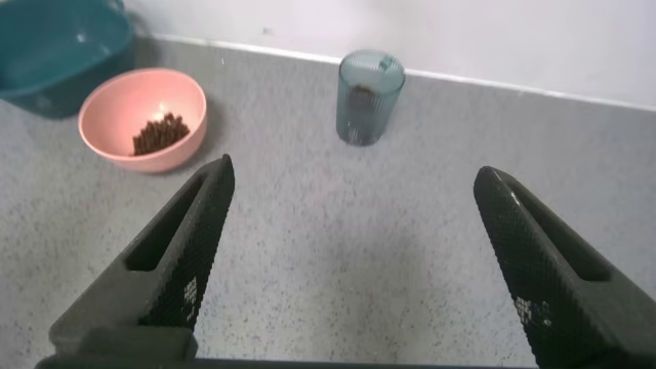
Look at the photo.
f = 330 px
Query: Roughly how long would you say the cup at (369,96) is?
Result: I'd guess 12.6 centimetres.
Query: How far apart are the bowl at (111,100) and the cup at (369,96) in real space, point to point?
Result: approx 33.4 centimetres
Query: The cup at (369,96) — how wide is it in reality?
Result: It measures about 7.5 centimetres.
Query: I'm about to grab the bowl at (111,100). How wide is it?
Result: Around 14.9 centimetres, I'd say.
